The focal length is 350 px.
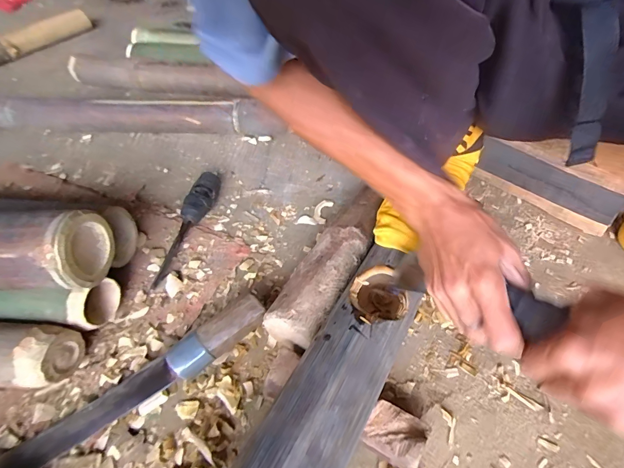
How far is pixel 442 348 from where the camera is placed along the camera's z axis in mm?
396

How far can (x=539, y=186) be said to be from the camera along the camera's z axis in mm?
495

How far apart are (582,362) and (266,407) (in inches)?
11.64

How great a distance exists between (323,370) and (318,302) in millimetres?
92

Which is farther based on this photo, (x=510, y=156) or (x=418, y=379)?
(x=510, y=156)

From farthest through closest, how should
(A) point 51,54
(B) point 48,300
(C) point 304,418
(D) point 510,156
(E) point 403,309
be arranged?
1. (A) point 51,54
2. (D) point 510,156
3. (B) point 48,300
4. (E) point 403,309
5. (C) point 304,418

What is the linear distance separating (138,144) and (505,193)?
64.5cm

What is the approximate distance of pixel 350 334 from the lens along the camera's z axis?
1.023ft

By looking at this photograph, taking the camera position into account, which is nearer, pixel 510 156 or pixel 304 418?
pixel 304 418

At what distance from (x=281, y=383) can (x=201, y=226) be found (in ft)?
0.896

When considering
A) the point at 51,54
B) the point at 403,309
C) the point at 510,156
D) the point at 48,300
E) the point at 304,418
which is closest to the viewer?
the point at 304,418

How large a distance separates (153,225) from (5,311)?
0.611ft

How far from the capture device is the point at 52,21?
3.120 ft

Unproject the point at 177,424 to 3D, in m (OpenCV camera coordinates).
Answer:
(-0.135, 0.194, 0.376)

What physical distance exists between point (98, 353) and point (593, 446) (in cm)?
53.0

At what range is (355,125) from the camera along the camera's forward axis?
0.292m

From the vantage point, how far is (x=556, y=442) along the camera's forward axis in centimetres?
32.6

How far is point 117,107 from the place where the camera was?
2.173 feet

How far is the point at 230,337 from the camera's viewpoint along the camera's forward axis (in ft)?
1.277

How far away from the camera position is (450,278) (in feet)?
0.861

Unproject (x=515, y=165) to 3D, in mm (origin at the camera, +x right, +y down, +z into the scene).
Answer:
(309, -105, 504)

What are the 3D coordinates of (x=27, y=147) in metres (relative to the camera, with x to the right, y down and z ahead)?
(-0.496, -0.153, 0.677)

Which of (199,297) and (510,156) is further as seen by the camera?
(510,156)
